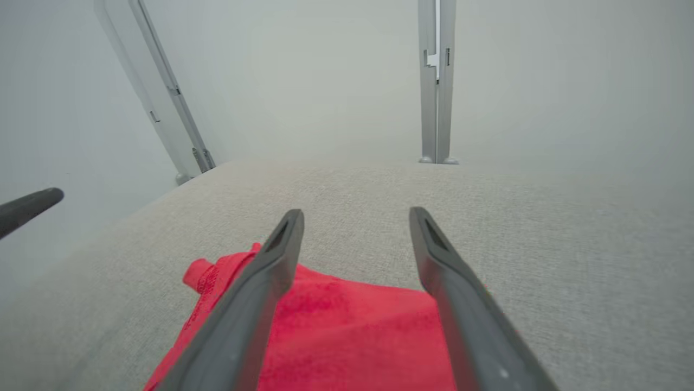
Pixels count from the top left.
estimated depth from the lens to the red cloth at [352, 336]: 14.8 centimetres
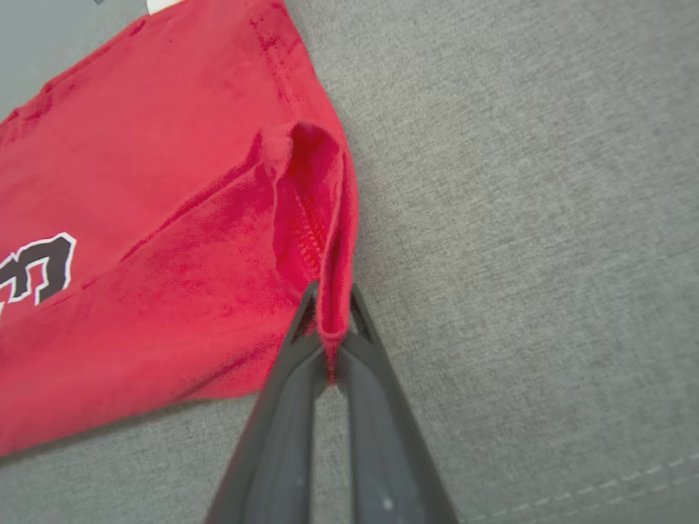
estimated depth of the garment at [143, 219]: 15.7 centimetres
